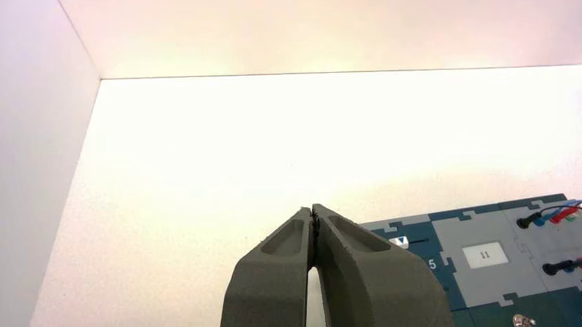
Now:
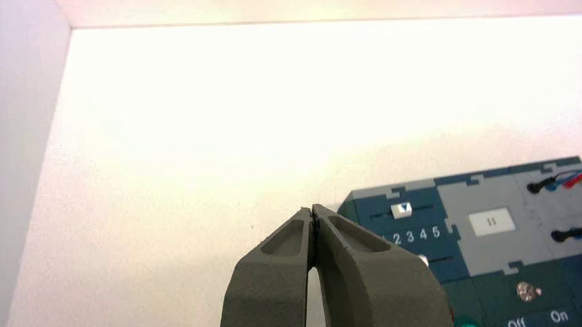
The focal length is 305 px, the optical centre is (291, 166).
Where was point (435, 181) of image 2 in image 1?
[429, 216]
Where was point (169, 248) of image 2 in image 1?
[180, 281]
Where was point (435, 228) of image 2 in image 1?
[431, 261]
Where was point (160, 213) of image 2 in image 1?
[172, 247]
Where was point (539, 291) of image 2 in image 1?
[534, 323]
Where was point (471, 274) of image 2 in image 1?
[468, 305]
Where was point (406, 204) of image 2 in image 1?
[403, 238]
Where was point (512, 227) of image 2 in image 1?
[505, 260]
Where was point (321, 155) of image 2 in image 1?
[323, 193]
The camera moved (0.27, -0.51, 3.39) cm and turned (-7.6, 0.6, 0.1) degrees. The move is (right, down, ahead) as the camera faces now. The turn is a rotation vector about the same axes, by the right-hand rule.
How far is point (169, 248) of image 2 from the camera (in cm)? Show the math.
Match in image 1: (180, 281)
Lens distortion: small
With the camera's turn undone = (180, 281) rotated by (7.6, -0.6, -0.1) degrees = (181, 237)
Shift in x = 181 - 169 = 12 px
Pixels from centre = 181 - 291 = -110 px
Depth = (focal length × move right - pixels from centre × move ahead) / shift = (305 × 0.27 - (-110) × 3.39) / 12 = (82.35 - (-372.9)) / 12 = 455.25 / 12 = 37.9 cm
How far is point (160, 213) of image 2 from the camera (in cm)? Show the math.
Match in image 1: (172, 247)
Lens distortion: small
With the camera's turn undone = (172, 247) rotated by (7.6, -0.6, -0.1) degrees = (172, 205)
Shift in x = 172 - 160 = 12 px
Pixels from centre = 172 - 291 = -119 px
Depth = (focal length × move right - pixels from centre × move ahead) / shift = (305 × 0.27 - (-119) × 3.39) / 12 = (82.35 - (-403.41)) / 12 = 485.76 / 12 = 40.5 cm
